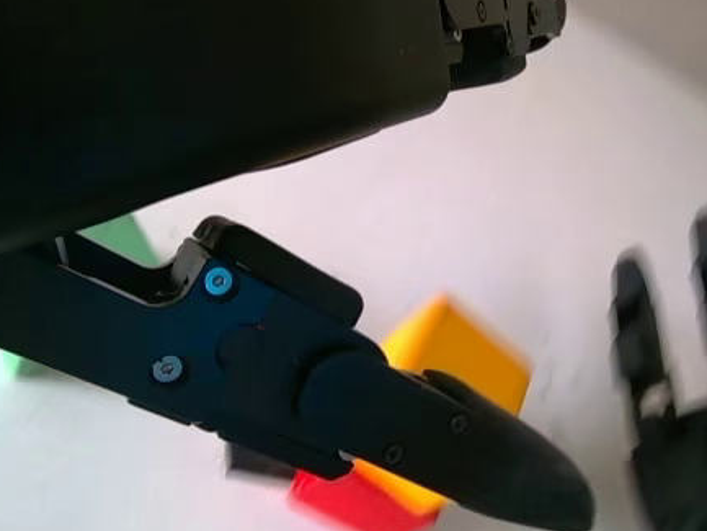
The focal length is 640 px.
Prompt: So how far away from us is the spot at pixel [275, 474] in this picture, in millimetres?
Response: 273 millimetres

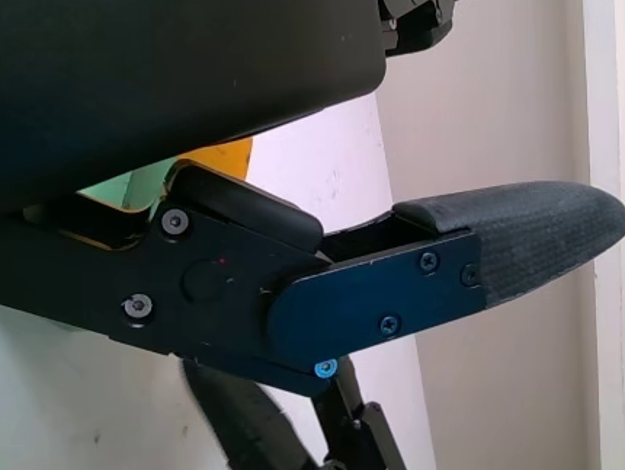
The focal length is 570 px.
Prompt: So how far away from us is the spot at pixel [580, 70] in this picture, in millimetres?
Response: 517 millimetres

